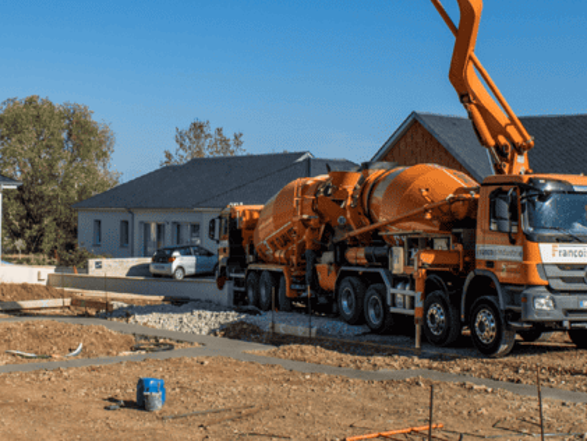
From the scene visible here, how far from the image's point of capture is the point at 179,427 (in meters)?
11.0

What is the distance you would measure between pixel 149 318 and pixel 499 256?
883 cm

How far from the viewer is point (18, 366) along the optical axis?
1500cm

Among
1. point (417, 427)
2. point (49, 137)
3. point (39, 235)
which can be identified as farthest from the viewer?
point (49, 137)

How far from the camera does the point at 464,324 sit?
18797mm

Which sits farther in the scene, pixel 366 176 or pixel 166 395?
pixel 366 176

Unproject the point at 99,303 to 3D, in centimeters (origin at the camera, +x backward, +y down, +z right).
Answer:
(-2498, 220, -510)

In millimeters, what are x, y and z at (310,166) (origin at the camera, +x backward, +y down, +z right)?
(-43577, -2413, 685)

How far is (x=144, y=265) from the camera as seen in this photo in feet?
129

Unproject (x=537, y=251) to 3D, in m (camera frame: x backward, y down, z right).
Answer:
(-16.76, 0.51, 3.98)

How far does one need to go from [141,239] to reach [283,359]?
95.0ft

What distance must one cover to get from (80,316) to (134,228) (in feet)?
72.5

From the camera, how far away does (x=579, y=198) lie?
1738 cm

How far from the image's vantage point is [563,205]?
1718 cm

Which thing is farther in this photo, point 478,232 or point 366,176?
point 366,176

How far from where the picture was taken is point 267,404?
12517mm

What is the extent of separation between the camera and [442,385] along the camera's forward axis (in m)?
14.3

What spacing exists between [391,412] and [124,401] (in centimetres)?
342

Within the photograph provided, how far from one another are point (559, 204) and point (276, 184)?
25.7 meters

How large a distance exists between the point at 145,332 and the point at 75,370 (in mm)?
5458

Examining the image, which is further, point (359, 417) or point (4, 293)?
point (4, 293)

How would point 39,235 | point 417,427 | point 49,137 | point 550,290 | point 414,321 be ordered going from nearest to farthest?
point 417,427 < point 550,290 < point 414,321 < point 39,235 < point 49,137

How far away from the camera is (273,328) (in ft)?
67.9
